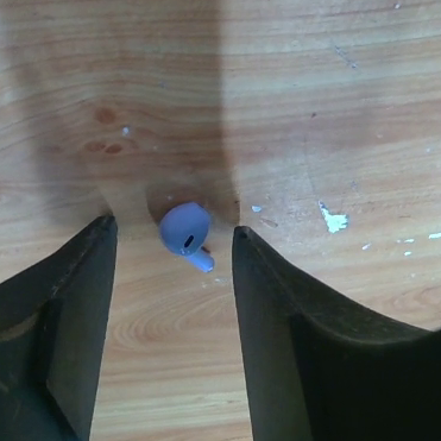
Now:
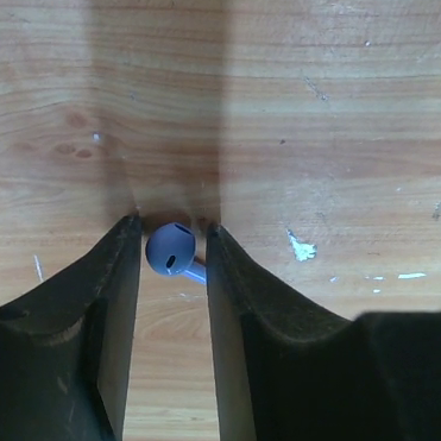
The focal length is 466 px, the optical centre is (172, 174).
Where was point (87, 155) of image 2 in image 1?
[117, 150]
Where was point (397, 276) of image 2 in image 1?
[428, 236]
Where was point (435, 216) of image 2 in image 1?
out of view
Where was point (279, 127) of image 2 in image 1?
[311, 101]
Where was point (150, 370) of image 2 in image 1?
[185, 359]
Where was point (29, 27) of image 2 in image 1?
[53, 24]
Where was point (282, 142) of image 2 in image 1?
[313, 115]
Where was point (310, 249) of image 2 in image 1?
[342, 219]
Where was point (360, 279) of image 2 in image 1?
[392, 244]
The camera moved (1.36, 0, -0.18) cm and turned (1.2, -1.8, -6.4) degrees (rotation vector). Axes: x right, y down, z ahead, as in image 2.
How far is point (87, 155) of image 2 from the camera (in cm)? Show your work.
Match in image 1: (117, 150)
Lens distortion: small
Without the rotation = (117, 150) rotated by (-1.2, 1.8, 6.4) degrees = (134, 155)
Parallax in x = 134 - 87 = 47 px
Pixels from centre = 134 - 172 = -38 px
Depth = (focal length * move right - pixels from centre * move ahead) / parallax = (466 * 1.36 - (-38) * (-0.18)) / 47 = (633.76 - 6.84) / 47 = 626.92 / 47 = 13.3 cm
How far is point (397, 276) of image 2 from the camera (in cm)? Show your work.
Match in image 1: (428, 236)
Lens distortion: small
Without the rotation = (428, 236) rotated by (-1.2, 1.8, 6.4) degrees = (439, 277)
Parallax in x = 439 - 397 = 42 px
Pixels from centre = 439 - 172 = 267 px
Depth = (focal length * move right - pixels from centre * move ahead) / parallax = (466 * 1.36 - 267 * (-0.18)) / 42 = (633.76 - (-48.06)) / 42 = 681.82 / 42 = 16.2 cm
